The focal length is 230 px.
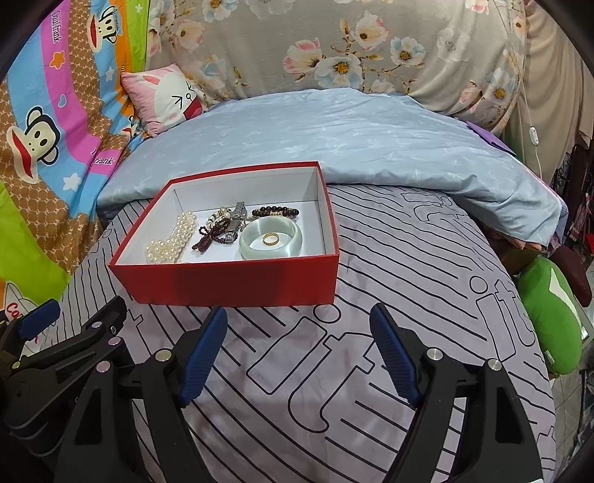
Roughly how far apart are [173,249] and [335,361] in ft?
0.720

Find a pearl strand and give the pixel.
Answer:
(173,240)

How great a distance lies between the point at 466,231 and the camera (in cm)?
26.3

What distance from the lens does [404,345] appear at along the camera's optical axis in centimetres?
7.8

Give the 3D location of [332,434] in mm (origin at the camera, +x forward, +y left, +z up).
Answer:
(128, -25, -135)

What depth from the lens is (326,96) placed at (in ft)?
2.652

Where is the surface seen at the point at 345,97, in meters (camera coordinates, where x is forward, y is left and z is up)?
(0.807, -0.202, 0.649)

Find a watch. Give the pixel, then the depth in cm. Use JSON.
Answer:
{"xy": [236, 219], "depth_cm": 29.8}

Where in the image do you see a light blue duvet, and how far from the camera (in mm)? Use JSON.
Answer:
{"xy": [334, 138], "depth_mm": 453}

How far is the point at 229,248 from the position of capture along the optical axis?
27.5cm

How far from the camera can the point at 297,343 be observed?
0.185 meters

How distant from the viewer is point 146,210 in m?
0.249

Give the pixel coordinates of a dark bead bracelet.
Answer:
(275, 213)

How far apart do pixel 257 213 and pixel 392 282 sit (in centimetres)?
19.3

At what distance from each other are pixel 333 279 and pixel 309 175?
17.8 centimetres

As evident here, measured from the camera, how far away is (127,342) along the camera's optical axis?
182 mm

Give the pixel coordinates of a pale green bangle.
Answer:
(271,240)

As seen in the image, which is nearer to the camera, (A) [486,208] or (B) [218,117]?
(A) [486,208]

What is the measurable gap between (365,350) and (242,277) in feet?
0.387

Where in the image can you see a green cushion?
(550, 316)

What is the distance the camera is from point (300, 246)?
25.5 centimetres

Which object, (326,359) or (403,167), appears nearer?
(326,359)

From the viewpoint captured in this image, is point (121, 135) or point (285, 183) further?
point (121, 135)
